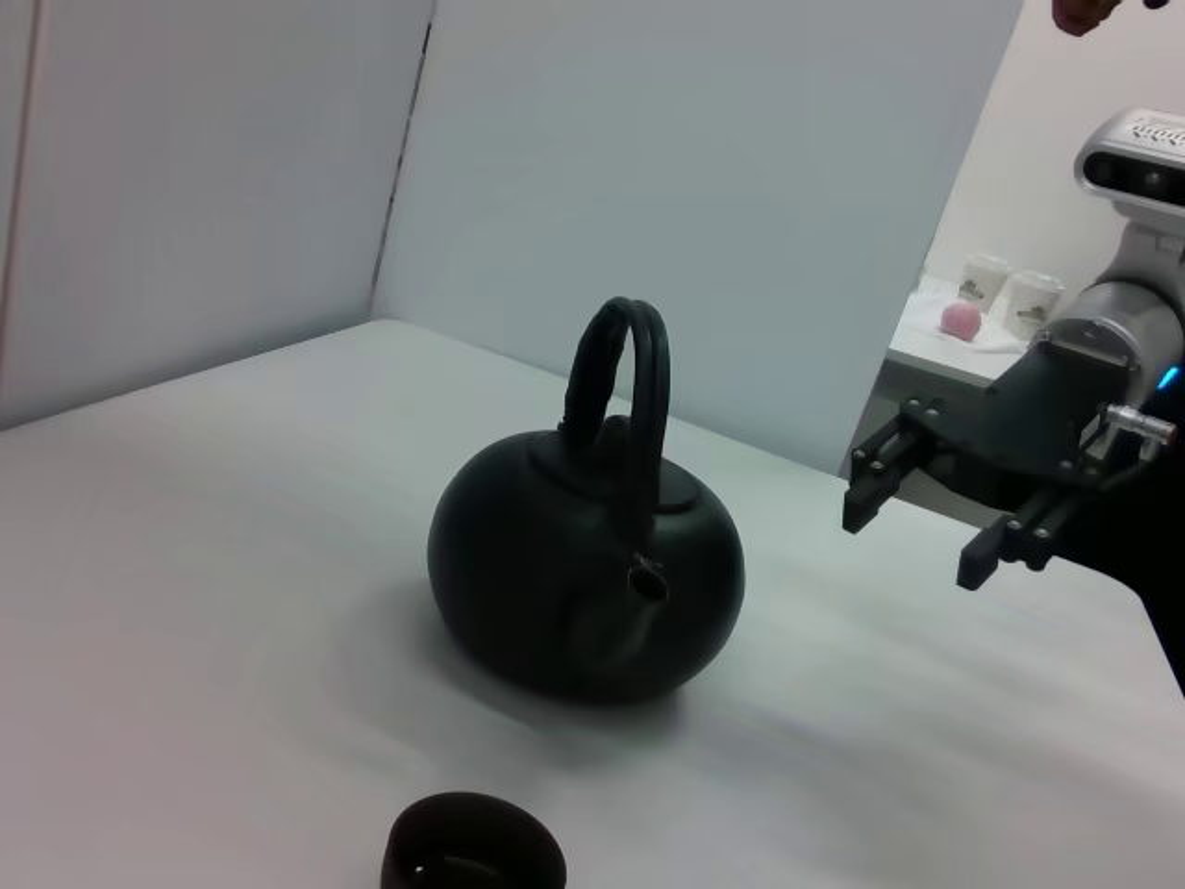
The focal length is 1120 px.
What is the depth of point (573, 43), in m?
0.80
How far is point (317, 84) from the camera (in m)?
0.69
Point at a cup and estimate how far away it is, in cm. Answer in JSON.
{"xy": [1034, 295], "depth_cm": 189.5}
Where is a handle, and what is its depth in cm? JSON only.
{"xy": [623, 315], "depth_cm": 42.6}
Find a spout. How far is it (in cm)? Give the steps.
Location: (611, 621)
Opposite edges: (574, 653), (665, 584)
Size in pixels = √((665 - 574)² + (653 - 584)²) = 114 px
Actual size ≈ 4.2 cm
Depth = focal length × actual size / size in pixels = 1120 × 4.2 / 114 = 41.3 cm
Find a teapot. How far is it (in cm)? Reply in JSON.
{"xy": [586, 563], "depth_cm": 39.2}
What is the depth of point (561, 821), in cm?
37.8
